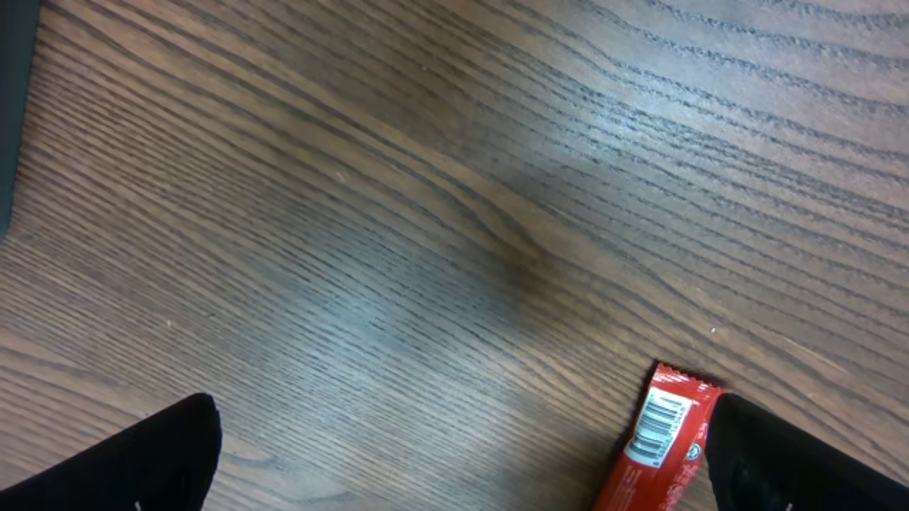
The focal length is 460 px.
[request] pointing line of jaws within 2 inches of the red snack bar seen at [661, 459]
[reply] No.
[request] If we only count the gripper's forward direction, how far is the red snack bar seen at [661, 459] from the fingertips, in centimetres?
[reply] 6.5 centimetres forward.
